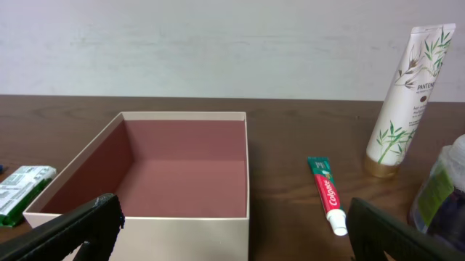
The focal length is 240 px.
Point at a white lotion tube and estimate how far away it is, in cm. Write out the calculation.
Position in the image: (403, 95)
Endpoints: (377, 176), (435, 25)
Apparent span = √((435 − 377)² + (176 − 25)²) = 162 px
Real span ≈ 21.0 cm
Depth = focal length × real span ÷ apparent span = 240 × 21.0 ÷ 162 = 31.1 cm
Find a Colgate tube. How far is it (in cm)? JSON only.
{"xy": [326, 195], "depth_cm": 30.2}
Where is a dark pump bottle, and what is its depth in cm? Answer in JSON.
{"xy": [439, 191], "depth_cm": 23.2}
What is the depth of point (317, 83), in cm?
57.2
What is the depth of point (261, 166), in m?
0.38
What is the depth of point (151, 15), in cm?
52.3
